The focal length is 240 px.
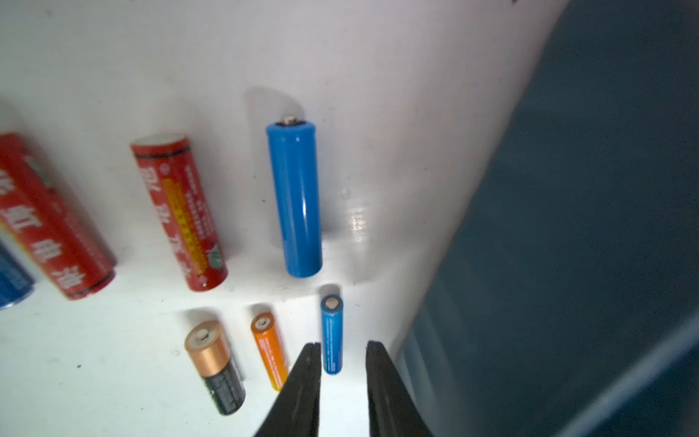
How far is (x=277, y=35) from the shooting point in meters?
0.063

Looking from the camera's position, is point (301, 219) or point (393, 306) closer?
point (301, 219)

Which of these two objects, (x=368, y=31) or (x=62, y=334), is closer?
(x=368, y=31)

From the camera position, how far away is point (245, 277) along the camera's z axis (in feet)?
0.327

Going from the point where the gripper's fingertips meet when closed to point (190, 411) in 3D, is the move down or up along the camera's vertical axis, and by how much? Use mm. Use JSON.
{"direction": "down", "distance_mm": 52}

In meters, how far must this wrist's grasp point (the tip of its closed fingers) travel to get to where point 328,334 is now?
0.018

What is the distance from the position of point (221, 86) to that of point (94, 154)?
4.2 cm

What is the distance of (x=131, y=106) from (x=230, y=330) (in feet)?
0.295

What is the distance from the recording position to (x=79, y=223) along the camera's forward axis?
0.248 feet

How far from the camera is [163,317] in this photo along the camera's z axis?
0.336ft

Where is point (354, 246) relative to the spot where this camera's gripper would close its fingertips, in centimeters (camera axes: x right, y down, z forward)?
(0.3, -3.9, 0.5)

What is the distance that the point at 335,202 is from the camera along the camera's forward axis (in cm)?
9.0

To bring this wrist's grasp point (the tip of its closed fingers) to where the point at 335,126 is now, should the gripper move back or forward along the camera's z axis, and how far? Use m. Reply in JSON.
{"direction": "back", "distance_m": 0.019}

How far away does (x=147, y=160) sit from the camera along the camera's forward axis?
6.2 centimetres

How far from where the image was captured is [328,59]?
0.221ft

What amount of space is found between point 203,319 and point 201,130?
0.254 ft

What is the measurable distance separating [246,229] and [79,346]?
9.0 centimetres

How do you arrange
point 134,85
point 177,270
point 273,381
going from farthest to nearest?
point 273,381 → point 177,270 → point 134,85

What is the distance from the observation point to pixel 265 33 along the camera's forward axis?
6.3 centimetres

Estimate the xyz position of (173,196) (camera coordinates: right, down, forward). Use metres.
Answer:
(-0.048, -0.005, 0.067)

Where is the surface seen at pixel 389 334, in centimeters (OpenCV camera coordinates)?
(2.3, 6.0, 13.1)

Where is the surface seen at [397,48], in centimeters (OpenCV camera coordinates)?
(1.4, -4.4, 6.9)

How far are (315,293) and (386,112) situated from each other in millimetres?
76

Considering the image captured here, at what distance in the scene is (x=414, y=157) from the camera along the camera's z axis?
86 mm

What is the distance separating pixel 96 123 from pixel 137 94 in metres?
0.014

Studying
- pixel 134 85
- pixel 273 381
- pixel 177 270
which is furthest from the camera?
pixel 273 381

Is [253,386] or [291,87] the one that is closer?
[291,87]
